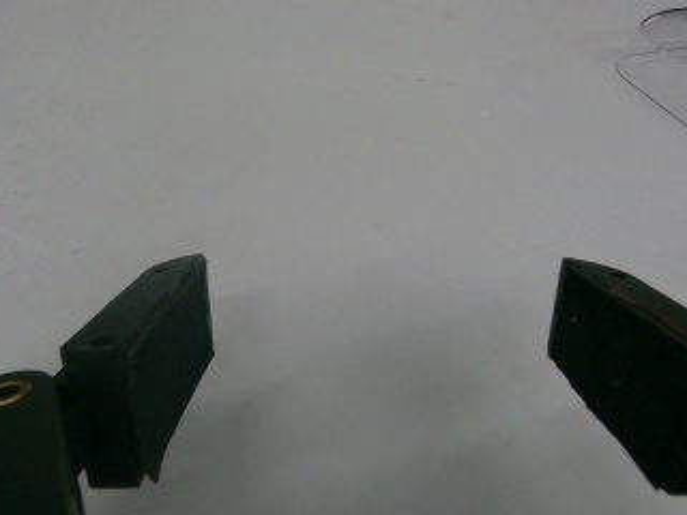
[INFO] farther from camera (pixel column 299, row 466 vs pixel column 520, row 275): Pixel column 520, row 275.
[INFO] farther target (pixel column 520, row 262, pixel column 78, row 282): Pixel column 520, row 262.
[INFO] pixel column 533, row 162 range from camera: 8.8 in.
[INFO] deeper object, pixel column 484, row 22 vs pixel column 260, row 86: Pixel column 484, row 22.
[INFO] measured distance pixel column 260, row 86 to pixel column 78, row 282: 5.7 in.
